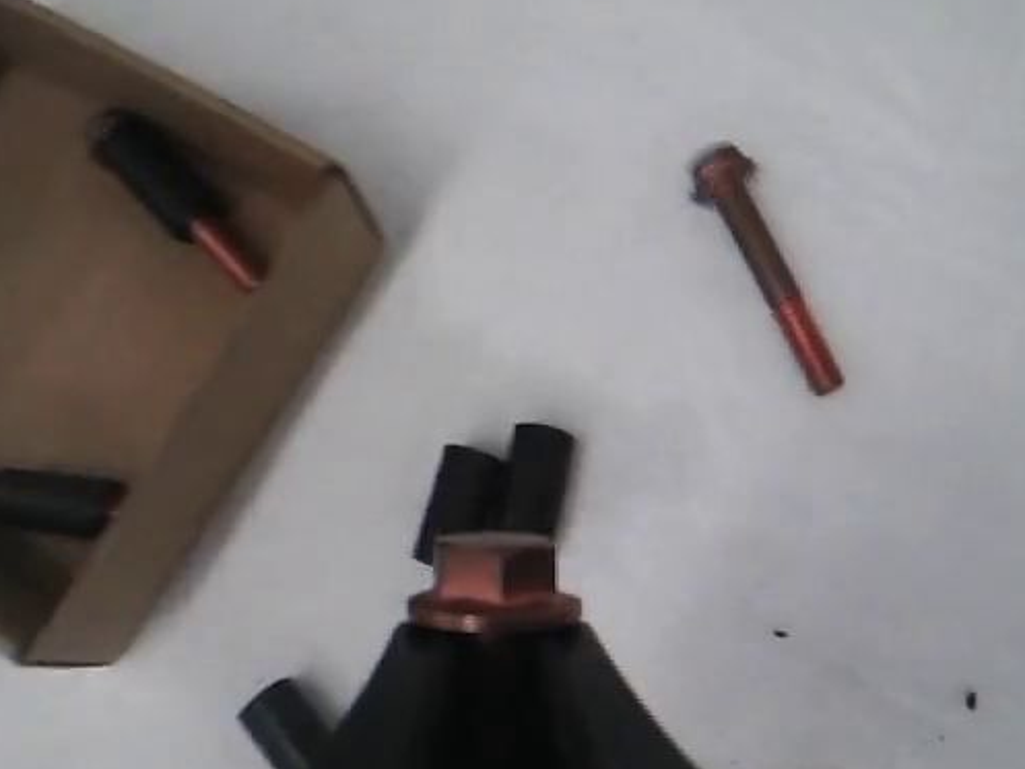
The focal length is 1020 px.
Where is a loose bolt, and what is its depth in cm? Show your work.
Position in the image: (766, 271)
Endpoints: (710, 150), (809, 387)
Apparent size = sqrt((809 - 710)**2 + (387 - 150)**2) = 257 px
Physical size ~ 7.9 cm
Depth = focal length * physical size / apparent size = 1020 * 7.9 / 257 = 31.4 cm
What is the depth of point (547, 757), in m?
0.097
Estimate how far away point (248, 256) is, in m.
0.322
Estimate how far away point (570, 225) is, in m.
0.320
